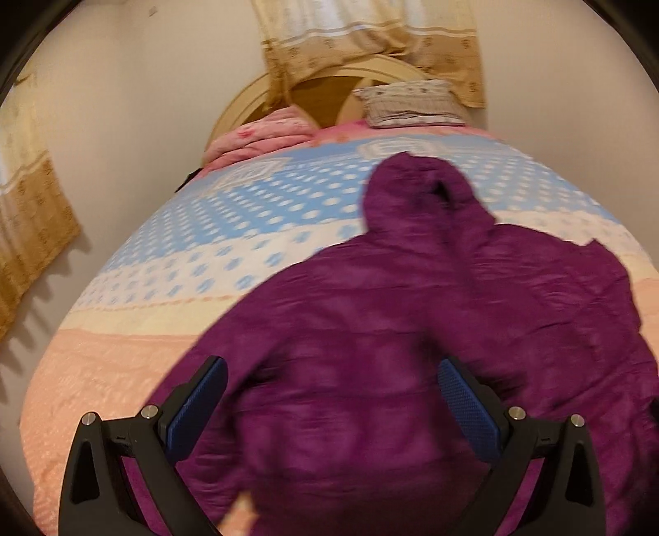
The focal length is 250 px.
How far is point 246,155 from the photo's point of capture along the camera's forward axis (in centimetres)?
106.4

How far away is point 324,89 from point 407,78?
1.686 feet

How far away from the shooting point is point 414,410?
143mm

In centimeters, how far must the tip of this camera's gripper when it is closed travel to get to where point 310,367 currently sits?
5.1

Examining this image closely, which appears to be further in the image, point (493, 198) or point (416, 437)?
point (493, 198)

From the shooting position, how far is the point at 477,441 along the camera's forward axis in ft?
0.21

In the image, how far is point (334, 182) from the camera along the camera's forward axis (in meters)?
0.58

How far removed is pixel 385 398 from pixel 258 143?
1.25m

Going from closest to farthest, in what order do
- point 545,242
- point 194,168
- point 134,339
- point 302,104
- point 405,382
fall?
1. point 405,382
2. point 545,242
3. point 134,339
4. point 302,104
5. point 194,168

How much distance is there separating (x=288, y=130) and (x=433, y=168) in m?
0.96

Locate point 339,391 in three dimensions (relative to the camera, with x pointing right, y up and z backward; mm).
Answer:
(5, -71, -158)

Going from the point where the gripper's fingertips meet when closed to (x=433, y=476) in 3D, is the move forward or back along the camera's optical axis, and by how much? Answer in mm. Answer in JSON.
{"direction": "back", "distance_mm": 26}

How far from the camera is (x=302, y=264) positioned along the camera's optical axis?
28.1 centimetres

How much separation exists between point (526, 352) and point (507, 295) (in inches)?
2.74

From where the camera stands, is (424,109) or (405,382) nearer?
(405,382)

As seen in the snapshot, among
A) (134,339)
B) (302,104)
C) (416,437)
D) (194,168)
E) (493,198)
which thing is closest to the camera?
(416,437)

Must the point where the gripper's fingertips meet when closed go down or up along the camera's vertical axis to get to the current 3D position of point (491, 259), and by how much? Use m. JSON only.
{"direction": "up", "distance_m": 0.063}

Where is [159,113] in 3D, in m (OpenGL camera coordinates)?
(-1.330, 1.308, -1.279)

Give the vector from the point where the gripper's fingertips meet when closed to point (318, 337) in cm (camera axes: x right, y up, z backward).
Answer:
(-1.0, -0.7, -6.4)

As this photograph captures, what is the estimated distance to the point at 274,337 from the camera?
19.8 cm

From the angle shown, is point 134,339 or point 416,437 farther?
point 134,339

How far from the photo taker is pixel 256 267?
1.197ft

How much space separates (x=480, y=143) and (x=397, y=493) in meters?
1.06

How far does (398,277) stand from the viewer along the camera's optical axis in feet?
0.83

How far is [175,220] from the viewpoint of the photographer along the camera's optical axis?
653 millimetres

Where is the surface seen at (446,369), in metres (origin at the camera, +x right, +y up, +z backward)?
(0.047, -0.036, -0.093)

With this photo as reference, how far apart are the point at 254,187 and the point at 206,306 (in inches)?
18.94
